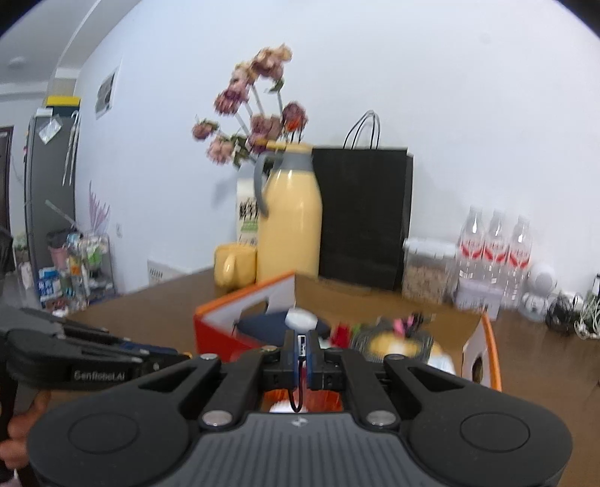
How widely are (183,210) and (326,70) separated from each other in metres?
0.79

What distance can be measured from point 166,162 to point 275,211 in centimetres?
86.8

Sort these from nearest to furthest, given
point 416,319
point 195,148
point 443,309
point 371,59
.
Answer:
point 416,319, point 443,309, point 371,59, point 195,148

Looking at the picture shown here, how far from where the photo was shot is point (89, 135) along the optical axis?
1.59 meters

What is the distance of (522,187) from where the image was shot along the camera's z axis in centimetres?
49.1

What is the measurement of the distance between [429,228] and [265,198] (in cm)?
40.6

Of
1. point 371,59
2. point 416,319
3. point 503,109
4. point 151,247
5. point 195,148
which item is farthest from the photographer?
point 151,247

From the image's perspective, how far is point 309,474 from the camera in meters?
0.04

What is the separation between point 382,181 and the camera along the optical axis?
0.57 metres

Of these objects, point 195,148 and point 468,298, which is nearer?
point 468,298

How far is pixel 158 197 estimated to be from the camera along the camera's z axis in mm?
1178

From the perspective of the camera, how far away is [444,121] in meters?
0.55

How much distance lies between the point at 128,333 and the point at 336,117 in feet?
2.36

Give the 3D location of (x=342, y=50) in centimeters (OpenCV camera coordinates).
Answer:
(12.3, -64.6, 62.0)

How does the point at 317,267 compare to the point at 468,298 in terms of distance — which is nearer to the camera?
the point at 468,298

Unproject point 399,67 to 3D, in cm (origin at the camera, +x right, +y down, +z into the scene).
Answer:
(26.4, -54.1, 56.3)

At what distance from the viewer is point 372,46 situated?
0.57m

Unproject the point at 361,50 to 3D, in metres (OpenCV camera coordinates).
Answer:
(0.171, -0.625, 0.596)

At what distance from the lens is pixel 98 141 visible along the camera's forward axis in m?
1.50

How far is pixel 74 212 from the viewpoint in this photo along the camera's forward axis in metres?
1.98

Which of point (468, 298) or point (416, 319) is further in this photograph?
point (468, 298)

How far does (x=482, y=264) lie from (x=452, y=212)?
0.492ft

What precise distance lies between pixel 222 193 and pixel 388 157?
633 mm
